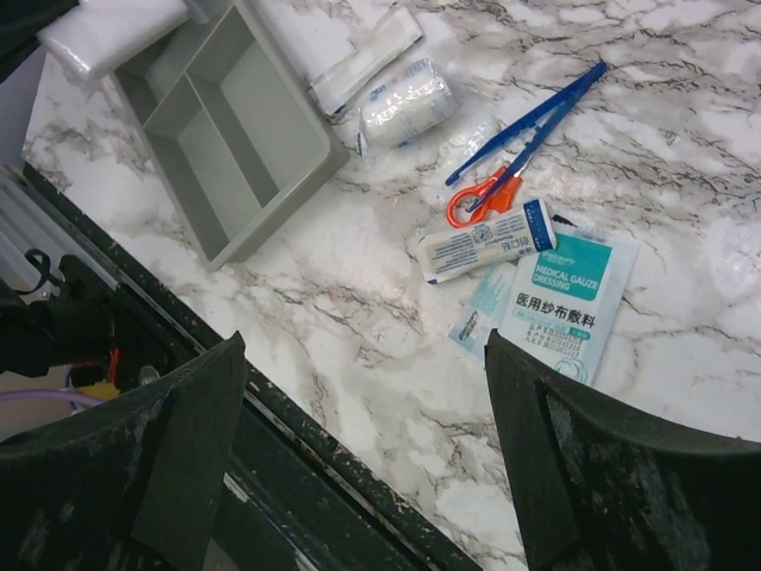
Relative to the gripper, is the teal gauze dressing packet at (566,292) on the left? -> nope
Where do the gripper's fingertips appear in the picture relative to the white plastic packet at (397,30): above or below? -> below
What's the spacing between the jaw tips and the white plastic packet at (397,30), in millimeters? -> 245 millimeters
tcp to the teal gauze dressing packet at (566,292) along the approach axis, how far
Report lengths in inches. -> 3.4 inches
